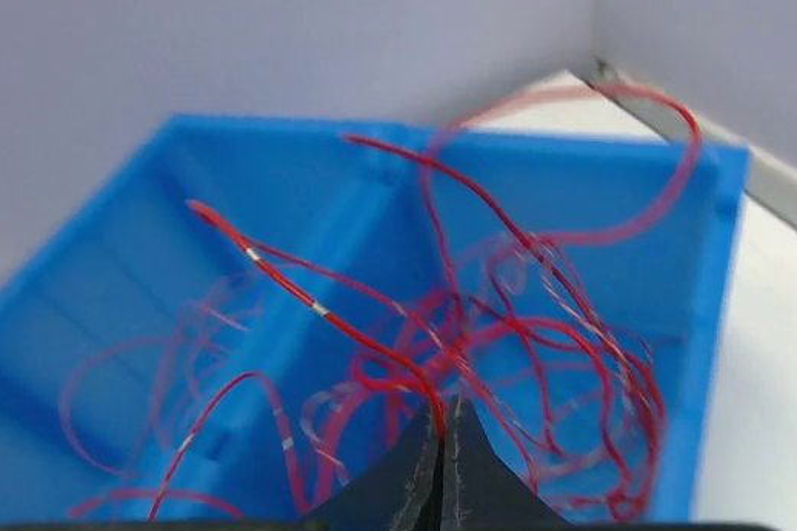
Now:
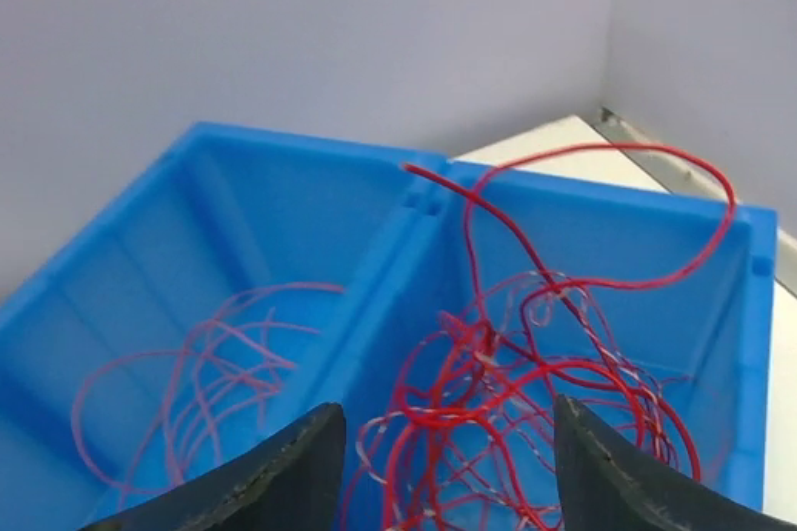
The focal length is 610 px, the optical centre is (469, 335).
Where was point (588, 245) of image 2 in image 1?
[553, 202]
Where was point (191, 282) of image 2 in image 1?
[177, 271]
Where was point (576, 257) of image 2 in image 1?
[543, 216]
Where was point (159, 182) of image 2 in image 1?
[130, 174]
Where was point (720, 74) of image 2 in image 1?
[712, 8]
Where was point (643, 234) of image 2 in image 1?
[606, 185]
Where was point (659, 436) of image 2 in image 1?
[629, 395]
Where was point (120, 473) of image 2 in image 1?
[121, 461]
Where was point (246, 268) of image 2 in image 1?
[235, 254]
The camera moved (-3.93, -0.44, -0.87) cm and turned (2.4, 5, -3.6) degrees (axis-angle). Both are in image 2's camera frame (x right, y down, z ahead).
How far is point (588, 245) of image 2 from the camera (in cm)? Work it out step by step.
Match in image 1: (553, 202)
Lens distortion: small
Corrected for the turn = (553, 202) rotated by (-2.4, -5, 3.6) degrees = (506, 233)
Parallax in x = 506 - 588 = -82 px
Pixels from centre = 506 - 469 = 37 px
Depth = (focal length * move right - pixels from centre * move ahead) / parallax = (610 * (-3.93) - 37 * (-0.87)) / (-82) = (-2397.3 - (-32.19)) / (-82) = -2365.11 / (-82) = 28.8 cm
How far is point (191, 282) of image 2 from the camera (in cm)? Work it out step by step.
Match in image 1: (177, 271)
Lens distortion: small
Corrected for the turn = (177, 271) rotated by (-2.4, -5, 3.6) degrees = (114, 274)
Parallax in x = 114 - 191 = -77 px
Pixels from centre = 114 - 469 = -355 px
Depth = (focal length * move right - pixels from centre * move ahead) / parallax = (610 * (-3.93) - (-355) * (-0.87)) / (-77) = (-2397.3 - 308.85) / (-77) = -2706.15 / (-77) = 35.1 cm
